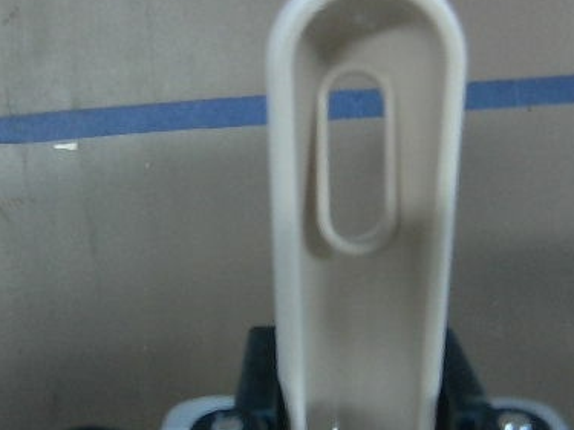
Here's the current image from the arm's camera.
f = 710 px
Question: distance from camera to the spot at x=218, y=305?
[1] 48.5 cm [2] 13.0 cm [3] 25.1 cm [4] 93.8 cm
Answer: 3

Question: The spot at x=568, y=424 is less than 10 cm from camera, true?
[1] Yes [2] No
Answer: 2

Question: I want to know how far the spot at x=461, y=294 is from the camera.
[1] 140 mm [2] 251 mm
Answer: 2

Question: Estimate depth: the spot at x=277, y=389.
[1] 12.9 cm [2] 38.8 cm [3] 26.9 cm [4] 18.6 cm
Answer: 1

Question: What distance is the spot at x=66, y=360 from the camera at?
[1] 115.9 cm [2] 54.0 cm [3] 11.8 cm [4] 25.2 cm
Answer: 4

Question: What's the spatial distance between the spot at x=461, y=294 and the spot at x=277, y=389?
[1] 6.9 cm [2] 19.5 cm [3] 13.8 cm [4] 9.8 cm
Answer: 3

